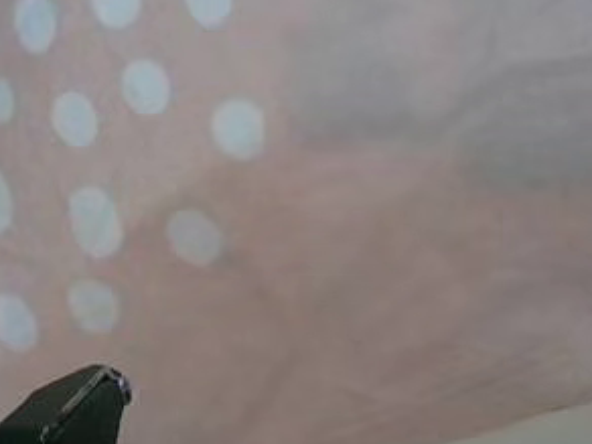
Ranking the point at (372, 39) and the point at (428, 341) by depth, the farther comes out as the point at (428, 341).
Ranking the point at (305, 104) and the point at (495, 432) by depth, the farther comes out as the point at (495, 432).
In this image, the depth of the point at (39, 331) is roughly 20.3 centimetres.
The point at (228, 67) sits 19.2 centimetres from the camera.
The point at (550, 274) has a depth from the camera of 22.0 centimetres.
